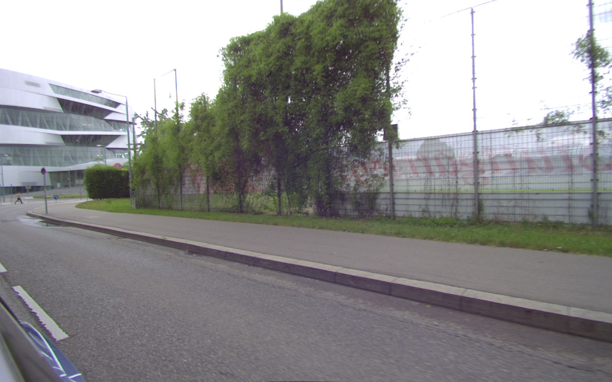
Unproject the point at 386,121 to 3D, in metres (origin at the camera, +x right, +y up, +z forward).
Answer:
(2.74, 2.16, 10.29)

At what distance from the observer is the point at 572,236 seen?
6.75 metres

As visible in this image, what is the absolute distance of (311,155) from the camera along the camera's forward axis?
12223 millimetres

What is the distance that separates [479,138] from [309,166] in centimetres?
570

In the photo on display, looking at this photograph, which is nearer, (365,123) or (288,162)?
(365,123)

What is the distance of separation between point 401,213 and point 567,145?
4.60 metres

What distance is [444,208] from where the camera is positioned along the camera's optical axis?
31.9 feet

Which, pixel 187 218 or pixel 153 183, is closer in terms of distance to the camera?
pixel 187 218

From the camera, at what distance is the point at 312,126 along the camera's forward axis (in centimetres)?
1170

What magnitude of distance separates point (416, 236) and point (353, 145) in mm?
4462

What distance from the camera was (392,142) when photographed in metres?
10.2

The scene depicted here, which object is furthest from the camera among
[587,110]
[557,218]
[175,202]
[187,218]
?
[175,202]

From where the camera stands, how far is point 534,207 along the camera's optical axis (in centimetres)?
836

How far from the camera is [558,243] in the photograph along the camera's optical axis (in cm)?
600

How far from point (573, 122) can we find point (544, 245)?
390cm

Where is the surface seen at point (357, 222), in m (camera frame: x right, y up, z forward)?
(1.91, -1.08, 10.71)

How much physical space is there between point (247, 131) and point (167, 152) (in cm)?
797

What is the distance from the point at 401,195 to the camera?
10496 millimetres

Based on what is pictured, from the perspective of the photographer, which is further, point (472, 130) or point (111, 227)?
point (111, 227)

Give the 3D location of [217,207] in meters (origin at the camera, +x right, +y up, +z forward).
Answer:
(-4.34, -0.87, 16.55)

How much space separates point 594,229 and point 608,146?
194cm

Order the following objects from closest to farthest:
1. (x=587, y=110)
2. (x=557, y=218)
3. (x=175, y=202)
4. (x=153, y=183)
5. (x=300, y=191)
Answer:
(x=587, y=110)
(x=557, y=218)
(x=300, y=191)
(x=175, y=202)
(x=153, y=183)

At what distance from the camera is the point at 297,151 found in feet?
41.0
